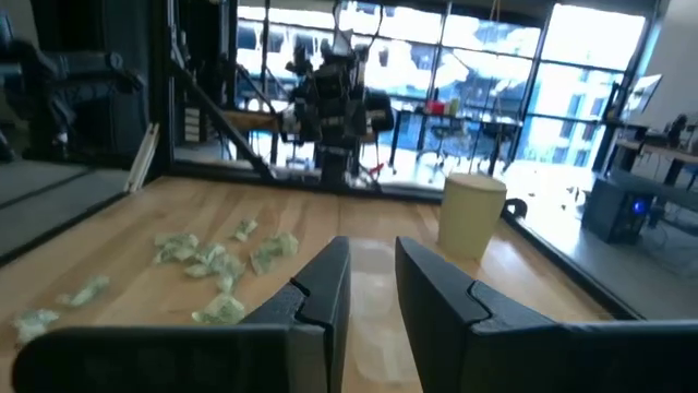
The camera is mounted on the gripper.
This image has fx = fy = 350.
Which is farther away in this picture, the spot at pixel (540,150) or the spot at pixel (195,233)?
The spot at pixel (540,150).
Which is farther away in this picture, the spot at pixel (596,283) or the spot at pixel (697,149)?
The spot at pixel (697,149).
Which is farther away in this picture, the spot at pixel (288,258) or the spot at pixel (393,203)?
The spot at pixel (393,203).
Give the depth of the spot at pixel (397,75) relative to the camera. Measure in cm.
442.6 cm.
